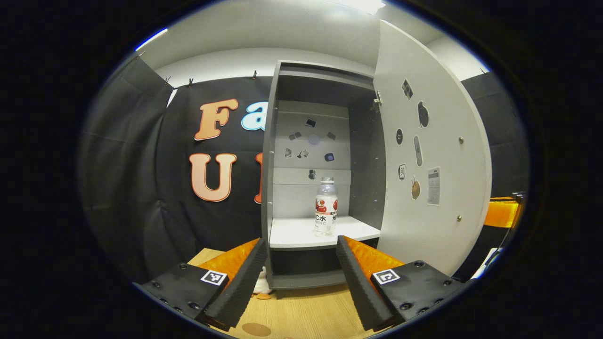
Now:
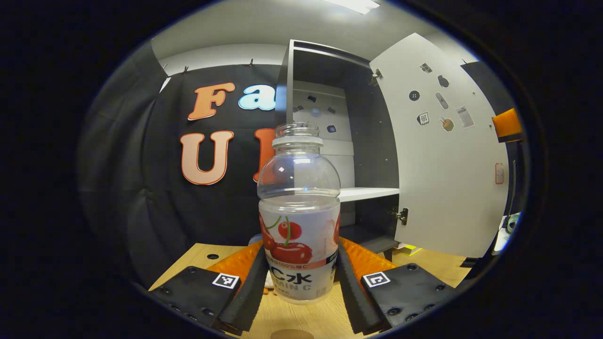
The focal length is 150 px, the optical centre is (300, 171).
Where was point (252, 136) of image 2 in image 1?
[254, 160]
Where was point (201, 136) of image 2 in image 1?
[208, 157]
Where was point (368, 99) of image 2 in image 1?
[369, 127]
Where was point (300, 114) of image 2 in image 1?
[297, 141]
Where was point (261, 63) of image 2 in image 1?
[265, 75]
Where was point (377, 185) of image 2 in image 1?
[366, 221]
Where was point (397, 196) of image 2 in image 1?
[377, 240]
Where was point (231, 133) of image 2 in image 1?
[234, 157]
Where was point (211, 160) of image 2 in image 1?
[217, 180]
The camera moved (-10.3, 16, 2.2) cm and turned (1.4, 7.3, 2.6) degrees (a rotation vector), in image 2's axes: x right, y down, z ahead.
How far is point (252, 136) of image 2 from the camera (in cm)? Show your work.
In image 1: (254, 160)
Lens distortion: too large to triangulate
Depth by eye ~ 71.5 cm
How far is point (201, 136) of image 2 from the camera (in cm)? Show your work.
In image 1: (208, 157)
Lens distortion: too large to triangulate
Depth by eye ~ 65.2 cm
